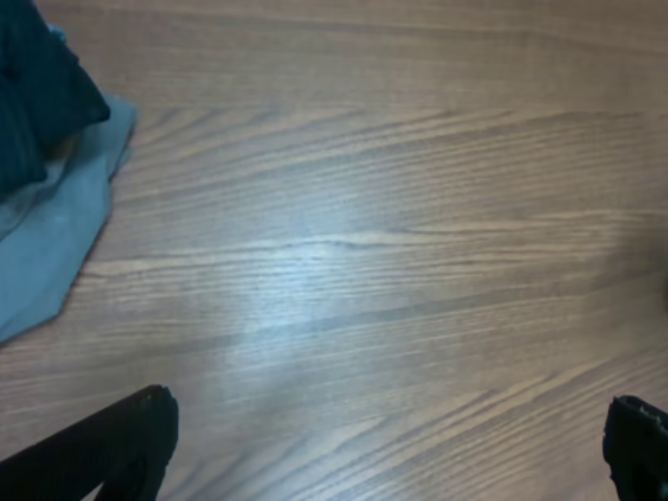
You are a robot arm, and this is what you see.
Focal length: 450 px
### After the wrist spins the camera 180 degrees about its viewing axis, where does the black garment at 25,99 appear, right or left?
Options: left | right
right

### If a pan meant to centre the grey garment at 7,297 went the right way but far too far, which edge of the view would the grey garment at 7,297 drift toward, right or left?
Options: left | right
right

